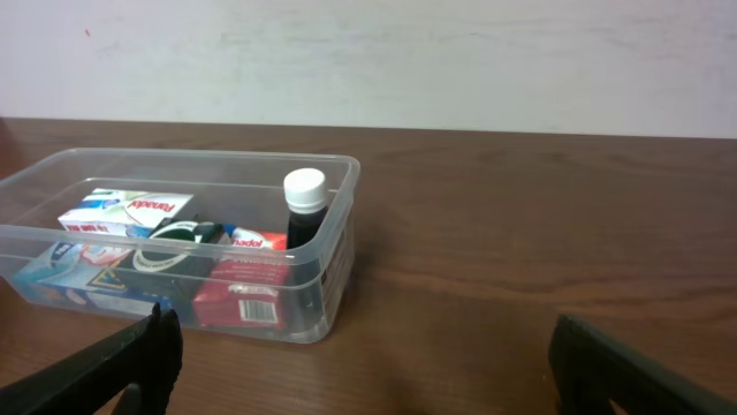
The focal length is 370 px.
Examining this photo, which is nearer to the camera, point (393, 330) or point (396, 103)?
point (393, 330)

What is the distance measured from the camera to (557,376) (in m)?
0.092

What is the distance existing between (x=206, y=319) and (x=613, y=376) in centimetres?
28.2

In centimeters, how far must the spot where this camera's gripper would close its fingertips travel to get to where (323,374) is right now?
18.7

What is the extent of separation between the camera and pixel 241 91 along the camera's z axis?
0.644 m

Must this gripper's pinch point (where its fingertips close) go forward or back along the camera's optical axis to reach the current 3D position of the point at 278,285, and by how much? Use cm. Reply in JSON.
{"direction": "forward", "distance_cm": 15.1}

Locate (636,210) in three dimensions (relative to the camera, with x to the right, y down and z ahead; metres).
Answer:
(0.281, 0.005, 0.384)

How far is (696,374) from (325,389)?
0.791ft

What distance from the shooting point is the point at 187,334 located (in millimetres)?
298

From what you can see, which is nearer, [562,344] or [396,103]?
[562,344]

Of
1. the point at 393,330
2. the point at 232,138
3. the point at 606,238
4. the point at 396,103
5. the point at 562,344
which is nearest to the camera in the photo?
the point at 562,344

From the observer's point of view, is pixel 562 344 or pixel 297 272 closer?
pixel 562 344

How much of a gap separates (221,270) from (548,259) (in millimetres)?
275

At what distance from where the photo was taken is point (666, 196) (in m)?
0.401

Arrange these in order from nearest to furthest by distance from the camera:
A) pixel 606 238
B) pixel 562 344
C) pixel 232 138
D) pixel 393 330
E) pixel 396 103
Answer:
pixel 562 344, pixel 393 330, pixel 606 238, pixel 396 103, pixel 232 138

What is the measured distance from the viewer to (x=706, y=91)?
468 mm

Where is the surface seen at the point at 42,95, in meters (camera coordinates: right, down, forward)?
(-0.681, -0.233, 0.780)

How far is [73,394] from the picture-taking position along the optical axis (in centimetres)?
6.2

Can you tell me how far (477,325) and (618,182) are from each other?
0.280m

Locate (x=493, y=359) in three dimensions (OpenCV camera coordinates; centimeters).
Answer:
(9.0, 10.7, 26.0)

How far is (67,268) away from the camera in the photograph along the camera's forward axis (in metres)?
0.289

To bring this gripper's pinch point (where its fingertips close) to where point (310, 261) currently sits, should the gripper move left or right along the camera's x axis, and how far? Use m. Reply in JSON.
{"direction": "left", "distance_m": 0.034}

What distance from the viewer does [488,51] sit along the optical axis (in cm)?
50.5

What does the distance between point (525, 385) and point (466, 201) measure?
21.8 centimetres

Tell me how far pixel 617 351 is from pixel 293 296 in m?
0.205

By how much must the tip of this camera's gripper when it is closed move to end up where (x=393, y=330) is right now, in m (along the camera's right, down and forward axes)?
(0.022, 0.061, 0.192)

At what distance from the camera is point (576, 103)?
1.685 feet
